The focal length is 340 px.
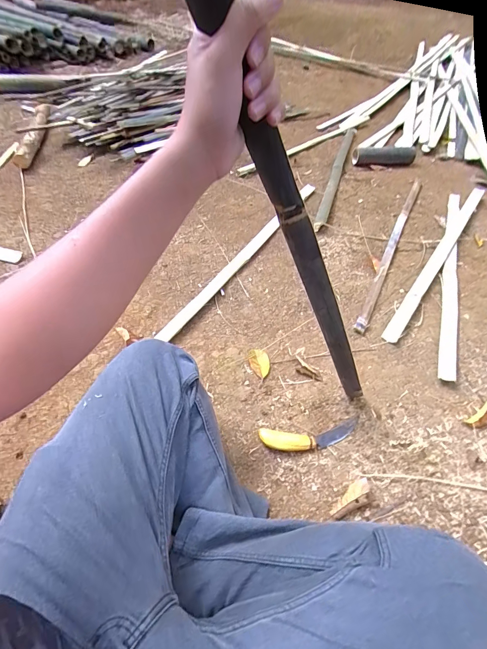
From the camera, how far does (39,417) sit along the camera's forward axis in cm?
73.9

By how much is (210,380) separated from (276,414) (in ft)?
0.557

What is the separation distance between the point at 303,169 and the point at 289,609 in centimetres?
143.8

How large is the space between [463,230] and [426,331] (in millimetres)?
528

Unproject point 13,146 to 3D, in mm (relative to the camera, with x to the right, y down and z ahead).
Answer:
(-927, -718, 1387)

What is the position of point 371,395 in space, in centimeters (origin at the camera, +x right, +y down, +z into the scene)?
(28.2, 15.7, 75.9)

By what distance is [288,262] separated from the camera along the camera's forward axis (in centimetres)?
104.4

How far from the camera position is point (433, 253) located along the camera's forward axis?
3.545 ft

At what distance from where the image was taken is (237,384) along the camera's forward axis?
2.555 feet

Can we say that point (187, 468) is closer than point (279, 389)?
Yes

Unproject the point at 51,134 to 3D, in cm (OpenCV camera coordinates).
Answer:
(-84.3, -83.7, 151.0)

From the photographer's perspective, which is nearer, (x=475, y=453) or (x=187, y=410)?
(x=187, y=410)

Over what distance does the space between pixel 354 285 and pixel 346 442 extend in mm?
466

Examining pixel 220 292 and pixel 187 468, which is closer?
pixel 187 468

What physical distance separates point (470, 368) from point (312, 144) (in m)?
1.251

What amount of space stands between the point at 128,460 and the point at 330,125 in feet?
6.098

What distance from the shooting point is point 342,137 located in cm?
166.2

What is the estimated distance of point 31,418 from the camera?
735 millimetres

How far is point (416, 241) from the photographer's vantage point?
1.122 m

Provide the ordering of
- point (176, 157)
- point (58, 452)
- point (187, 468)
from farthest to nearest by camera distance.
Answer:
1. point (187, 468)
2. point (58, 452)
3. point (176, 157)

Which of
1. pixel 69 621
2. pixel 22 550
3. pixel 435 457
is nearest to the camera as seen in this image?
pixel 69 621

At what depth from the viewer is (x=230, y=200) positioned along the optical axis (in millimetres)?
1267

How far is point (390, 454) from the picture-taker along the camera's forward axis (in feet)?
2.247
